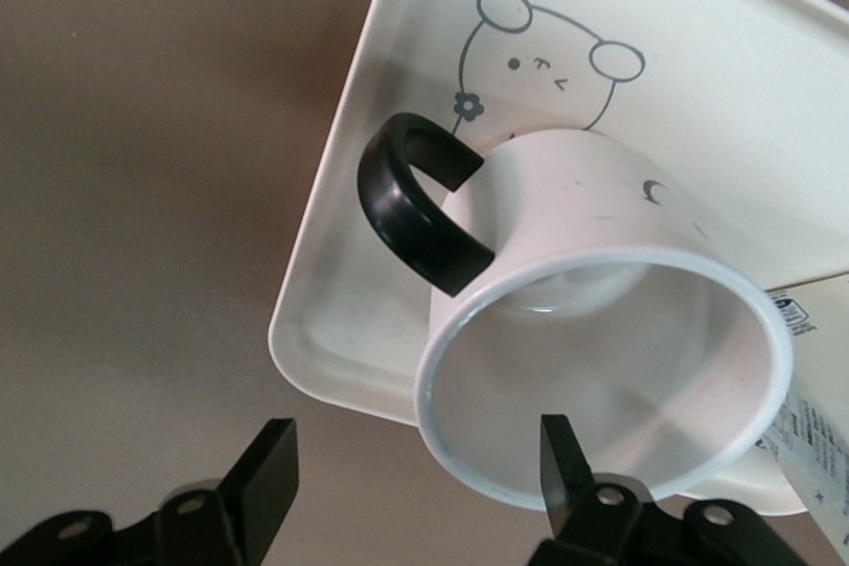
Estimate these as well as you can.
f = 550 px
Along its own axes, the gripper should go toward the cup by 2.6 inches right and 1.0 inches up.
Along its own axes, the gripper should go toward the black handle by 0.1 inches right and 2.5 inches up.
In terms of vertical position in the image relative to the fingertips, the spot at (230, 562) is further down.
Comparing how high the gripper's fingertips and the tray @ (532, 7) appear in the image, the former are lower.
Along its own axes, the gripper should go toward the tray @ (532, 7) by 1.4 inches right and 5.2 inches up.
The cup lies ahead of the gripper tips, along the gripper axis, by 2.7 inches.
